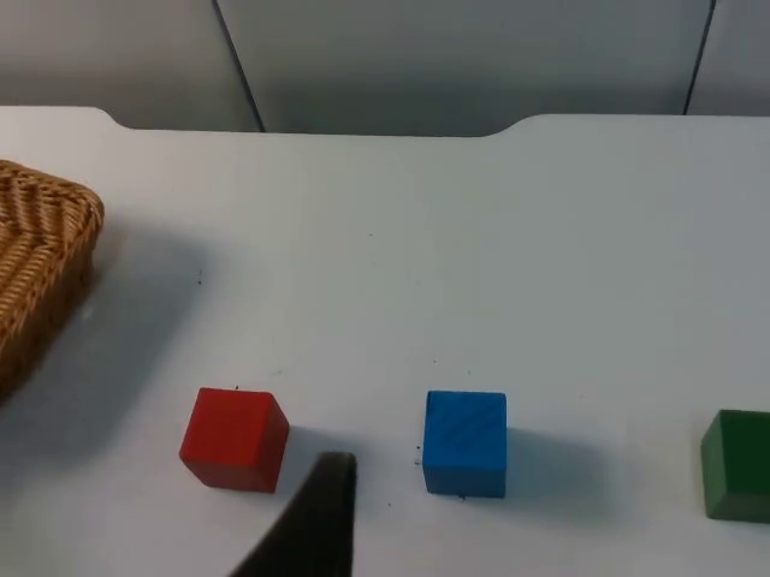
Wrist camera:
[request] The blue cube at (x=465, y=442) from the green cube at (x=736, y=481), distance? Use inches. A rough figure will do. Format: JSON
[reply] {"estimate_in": 6}
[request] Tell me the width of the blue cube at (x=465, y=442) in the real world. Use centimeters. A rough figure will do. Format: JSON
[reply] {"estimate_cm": 5}
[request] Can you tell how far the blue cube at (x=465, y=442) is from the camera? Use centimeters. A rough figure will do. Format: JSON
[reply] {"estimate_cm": 43}
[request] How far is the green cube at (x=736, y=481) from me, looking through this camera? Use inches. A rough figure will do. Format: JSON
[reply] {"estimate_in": 16}
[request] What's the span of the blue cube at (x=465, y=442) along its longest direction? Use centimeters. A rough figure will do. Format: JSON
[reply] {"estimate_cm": 7}
